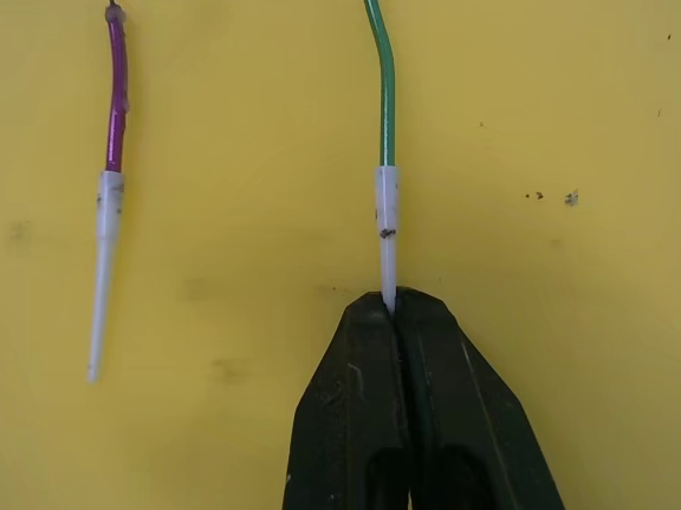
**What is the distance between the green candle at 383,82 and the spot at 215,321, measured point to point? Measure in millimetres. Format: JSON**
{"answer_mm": 66}

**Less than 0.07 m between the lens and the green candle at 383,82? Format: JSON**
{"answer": false}

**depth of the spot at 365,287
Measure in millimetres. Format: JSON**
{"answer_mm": 101}

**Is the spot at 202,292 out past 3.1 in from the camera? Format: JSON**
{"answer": true}

